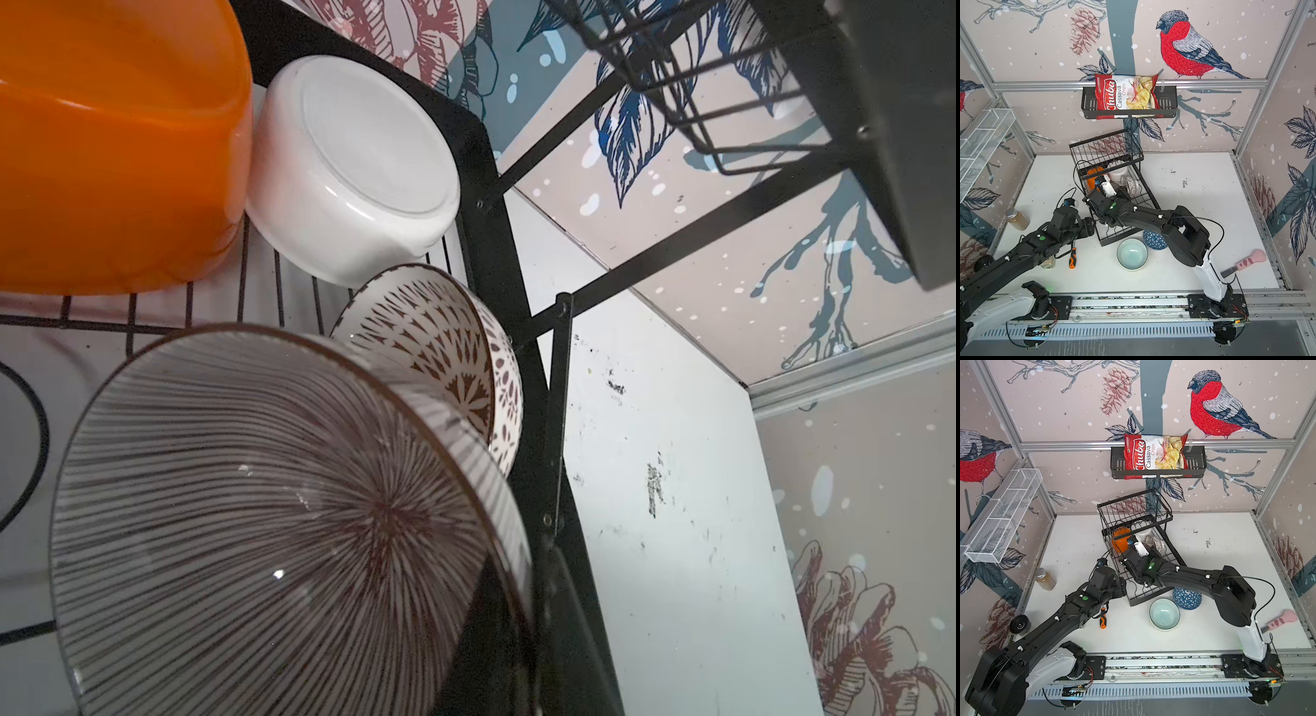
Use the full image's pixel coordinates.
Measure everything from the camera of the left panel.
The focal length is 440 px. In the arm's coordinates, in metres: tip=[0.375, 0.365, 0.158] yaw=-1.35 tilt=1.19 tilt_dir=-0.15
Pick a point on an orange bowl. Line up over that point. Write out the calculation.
Orange bowl: pixel (59, 141)
Going straight down, the gripper lands at: (399, 587)
Error right in the picture ~ -0.114 m
Error up in the picture ~ 0.094 m
Picture right, in the arm's axes = (cos(yaw), sin(yaw)) = (cos(-1.35), sin(-1.35)) = (0.219, -0.976)
Picture up, in the arm's axes = (-sin(yaw), cos(yaw)) = (0.976, 0.219)
Move = error right * picture right + error up * picture up = -0.114 * (0.219, -0.976) + 0.094 * (0.976, 0.219) = (0.067, 0.132) m
New position = tip + move = (0.375, 0.365) + (0.067, 0.132) = (0.442, 0.497) m
Distance to move = sqrt(0.067**2 + 0.132**2) = 0.148 m
Already lined up (within 0.02 m)? 0.148 >= 0.02, so no
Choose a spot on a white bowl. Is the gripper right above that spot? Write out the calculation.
White bowl: pixel (363, 168)
Going straight down, the gripper lands at: (399, 587)
Error right in the picture ~ -0.035 m
Error up in the picture ~ 0.159 m
Picture right, in the arm's axes = (cos(yaw), sin(yaw)) = (cos(-1.35), sin(-1.35)) = (0.219, -0.976)
Picture up, in the arm's axes = (-sin(yaw), cos(yaw)) = (0.976, 0.219)
Move = error right * picture right + error up * picture up = -0.035 * (0.219, -0.976) + 0.159 * (0.976, 0.219) = (0.148, 0.069) m
New position = tip + move = (0.375, 0.365) + (0.148, 0.069) = (0.523, 0.434) m
Distance to move = sqrt(0.148**2 + 0.069**2) = 0.163 m
Lined up (within 0.02 m)? 0.163 >= 0.02, so no
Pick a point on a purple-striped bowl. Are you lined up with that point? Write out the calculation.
Purple-striped bowl: pixel (266, 523)
Going straight down, the gripper lands at: (399, 587)
Error right in the picture ~ -0.035 m
Error up in the picture ~ 0.015 m
Picture right, in the arm's axes = (cos(yaw), sin(yaw)) = (cos(-1.35), sin(-1.35)) = (0.219, -0.976)
Picture up, in the arm's axes = (-sin(yaw), cos(yaw)) = (0.976, 0.219)
Move = error right * picture right + error up * picture up = -0.035 * (0.219, -0.976) + 0.015 * (0.976, 0.219) = (0.007, 0.037) m
New position = tip + move = (0.375, 0.365) + (0.007, 0.037) = (0.382, 0.402) m
Distance to move = sqrt(0.007**2 + 0.037**2) = 0.038 m
Lined up (within 0.02 m)? 0.038 >= 0.02, so no
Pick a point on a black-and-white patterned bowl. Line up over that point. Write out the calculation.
Black-and-white patterned bowl: pixel (443, 336)
Going straight down, the gripper lands at: (399, 587)
Error right in the picture ~ 0.026 m
Error up in the picture ~ 0.105 m
Picture right, in the arm's axes = (cos(yaw), sin(yaw)) = (cos(-1.35), sin(-1.35)) = (0.219, -0.976)
Picture up, in the arm's axes = (-sin(yaw), cos(yaw)) = (0.976, 0.219)
Move = error right * picture right + error up * picture up = 0.026 * (0.219, -0.976) + 0.105 * (0.976, 0.219) = (0.108, -0.002) m
New position = tip + move = (0.375, 0.365) + (0.108, -0.002) = (0.483, 0.363) m
Distance to move = sqrt(0.108**2 + (-0.002)**2) = 0.108 m
Already lined up (within 0.02 m)? 0.108 >= 0.02, so no
